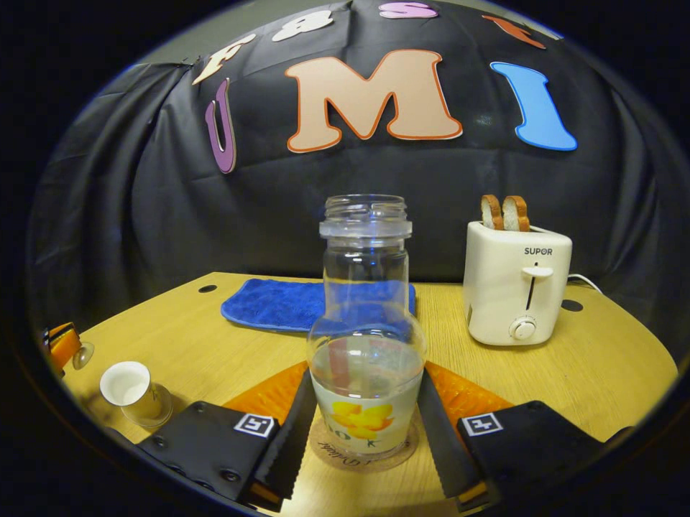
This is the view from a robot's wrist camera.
Which has the larger depth value, the spot at (480,357) or the spot at (238,343)? The spot at (238,343).
Find which of the spot at (467,392) and the spot at (320,199) lies farther from the camera. The spot at (320,199).
In terms of depth, which comes first from the camera: the spot at (475,214) or the spot at (218,332)? The spot at (218,332).
